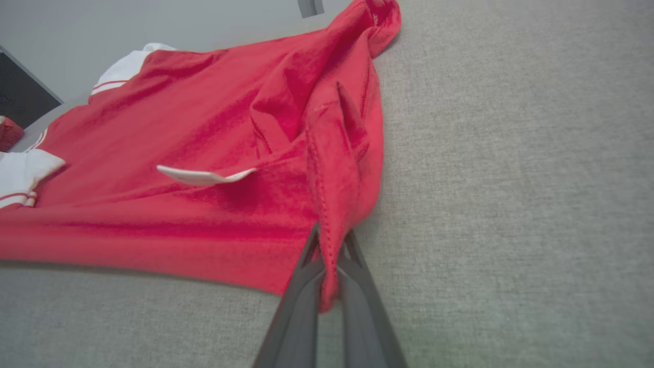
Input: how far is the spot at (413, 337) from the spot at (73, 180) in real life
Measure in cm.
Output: Approx. 27.4 cm.
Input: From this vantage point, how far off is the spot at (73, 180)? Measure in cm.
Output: Approx. 20.2 cm.
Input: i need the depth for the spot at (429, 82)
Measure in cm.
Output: Approx. 16.0 cm.
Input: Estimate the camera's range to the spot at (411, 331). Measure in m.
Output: Approx. 0.093 m.
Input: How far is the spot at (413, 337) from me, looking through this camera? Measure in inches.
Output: Approx. 3.6 in.
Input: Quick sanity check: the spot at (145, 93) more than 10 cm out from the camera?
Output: Yes.
